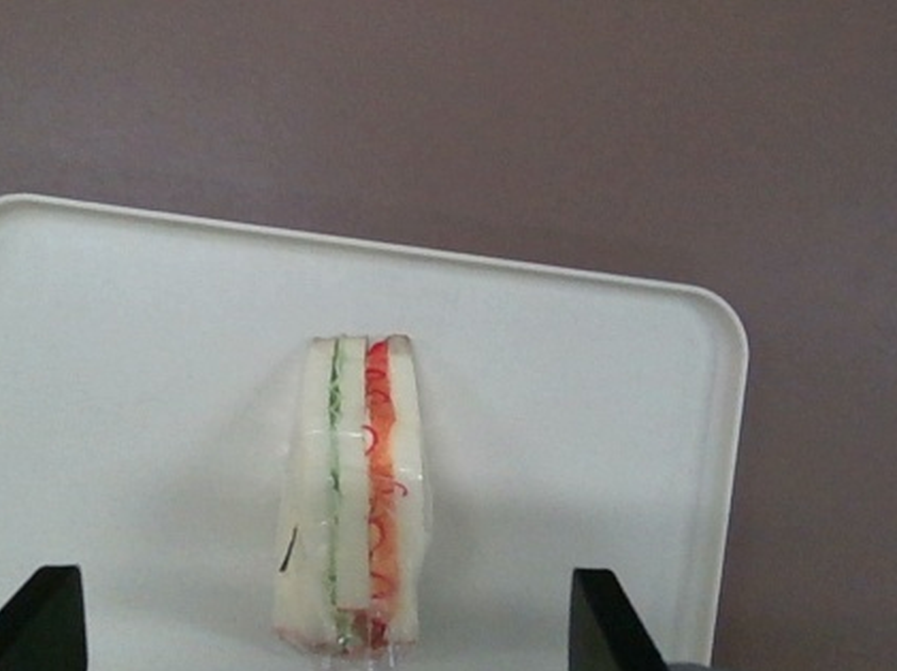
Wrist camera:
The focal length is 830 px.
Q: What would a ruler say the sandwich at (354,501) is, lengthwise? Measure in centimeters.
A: 13.7
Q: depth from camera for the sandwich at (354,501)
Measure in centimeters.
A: 33.7
